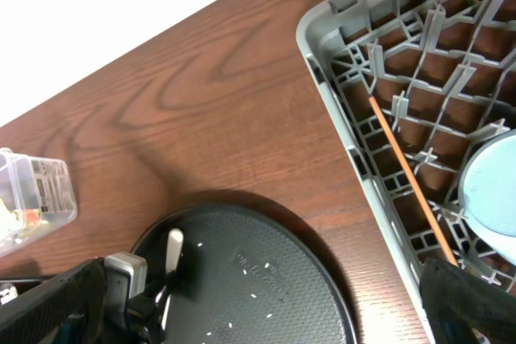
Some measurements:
Looking at this frame, how far are the fingertips from the white bowl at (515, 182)?
0.233 metres away.
